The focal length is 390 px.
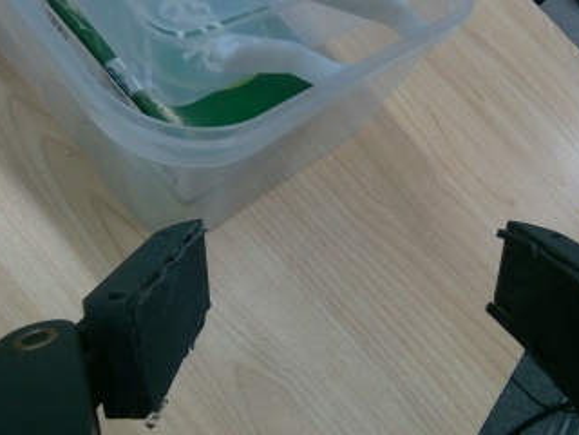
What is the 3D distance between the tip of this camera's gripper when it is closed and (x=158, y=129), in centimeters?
6.2

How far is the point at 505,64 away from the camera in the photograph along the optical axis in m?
0.346

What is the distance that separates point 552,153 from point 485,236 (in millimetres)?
125

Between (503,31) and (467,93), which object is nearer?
(467,93)

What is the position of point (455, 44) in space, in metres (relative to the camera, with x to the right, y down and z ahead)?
(0.146, -0.152, 0.334)

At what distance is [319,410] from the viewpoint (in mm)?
190

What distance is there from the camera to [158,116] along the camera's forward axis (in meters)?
0.141

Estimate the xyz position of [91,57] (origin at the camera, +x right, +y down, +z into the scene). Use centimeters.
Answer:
(-6.9, -5.6, 14.3)

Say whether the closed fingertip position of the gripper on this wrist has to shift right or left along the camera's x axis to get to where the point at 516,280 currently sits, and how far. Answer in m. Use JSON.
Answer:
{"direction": "right", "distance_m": 0.034}

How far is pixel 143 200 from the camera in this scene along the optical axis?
176mm

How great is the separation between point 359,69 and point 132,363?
0.416 ft

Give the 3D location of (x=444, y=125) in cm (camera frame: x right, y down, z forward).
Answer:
(11.8, -7.0, 29.2)

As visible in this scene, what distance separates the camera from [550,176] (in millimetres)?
308

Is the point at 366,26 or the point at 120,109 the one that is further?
the point at 366,26

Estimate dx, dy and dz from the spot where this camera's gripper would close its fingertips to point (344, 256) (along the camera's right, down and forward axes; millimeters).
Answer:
(15, 16, 114)

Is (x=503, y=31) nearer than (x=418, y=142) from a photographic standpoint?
No

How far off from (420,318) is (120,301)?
195mm

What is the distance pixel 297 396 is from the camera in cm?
18.9

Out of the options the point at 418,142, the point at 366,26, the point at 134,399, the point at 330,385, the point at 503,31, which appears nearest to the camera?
the point at 134,399

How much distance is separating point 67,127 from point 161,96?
8.4cm

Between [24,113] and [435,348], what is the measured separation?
0.252 meters

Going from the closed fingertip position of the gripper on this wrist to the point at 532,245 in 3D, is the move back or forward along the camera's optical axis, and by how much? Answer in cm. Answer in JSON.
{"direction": "back", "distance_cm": 3.2}

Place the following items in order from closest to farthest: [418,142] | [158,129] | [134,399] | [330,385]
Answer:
[134,399] → [158,129] → [330,385] → [418,142]

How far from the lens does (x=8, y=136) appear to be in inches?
7.88

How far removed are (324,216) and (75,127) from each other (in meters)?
0.135

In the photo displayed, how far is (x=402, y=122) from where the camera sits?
280 millimetres

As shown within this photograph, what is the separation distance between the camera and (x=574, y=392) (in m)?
0.068
